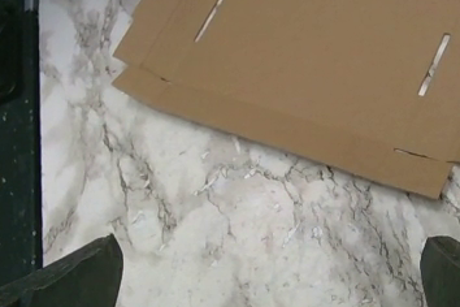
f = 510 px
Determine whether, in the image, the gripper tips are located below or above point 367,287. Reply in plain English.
The gripper tips appear above point 367,287 in the image.
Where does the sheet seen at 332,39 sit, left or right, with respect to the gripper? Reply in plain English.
The side of the gripper that the sheet seen at 332,39 is on is the right.
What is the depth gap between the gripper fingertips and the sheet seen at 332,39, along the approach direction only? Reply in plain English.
The fingertips would come level with the sheet seen at 332,39 after a forward move of 23.9 centimetres.
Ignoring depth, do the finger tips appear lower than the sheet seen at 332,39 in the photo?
Yes.
